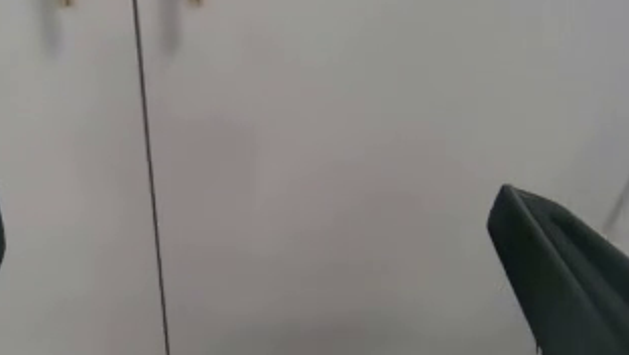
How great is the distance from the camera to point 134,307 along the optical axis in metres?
0.637

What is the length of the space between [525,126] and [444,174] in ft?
0.238

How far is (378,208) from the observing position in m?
0.602

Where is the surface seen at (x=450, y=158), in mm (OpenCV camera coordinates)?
(111, -14, 578)

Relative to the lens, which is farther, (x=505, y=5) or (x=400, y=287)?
(x=400, y=287)

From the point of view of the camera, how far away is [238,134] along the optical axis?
525 mm

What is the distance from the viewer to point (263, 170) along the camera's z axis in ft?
1.815

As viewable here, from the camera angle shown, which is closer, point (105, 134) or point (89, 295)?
point (105, 134)

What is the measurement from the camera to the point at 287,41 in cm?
48.2

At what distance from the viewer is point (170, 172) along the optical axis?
0.536m

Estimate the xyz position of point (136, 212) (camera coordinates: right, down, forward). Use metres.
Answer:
(-0.156, 0.030, 0.558)

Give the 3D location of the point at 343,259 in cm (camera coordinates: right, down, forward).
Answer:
(2.7, 7.9, 63.8)

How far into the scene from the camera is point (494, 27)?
0.505 meters

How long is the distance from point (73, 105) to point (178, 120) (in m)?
0.081

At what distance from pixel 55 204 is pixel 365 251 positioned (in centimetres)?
29.0

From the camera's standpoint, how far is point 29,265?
1.879 ft

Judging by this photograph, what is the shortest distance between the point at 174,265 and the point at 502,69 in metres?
0.324

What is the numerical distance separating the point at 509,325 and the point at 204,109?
0.440 m

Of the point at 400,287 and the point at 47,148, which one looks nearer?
the point at 47,148

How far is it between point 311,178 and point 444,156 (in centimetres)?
11.1

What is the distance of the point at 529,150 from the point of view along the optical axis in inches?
23.12
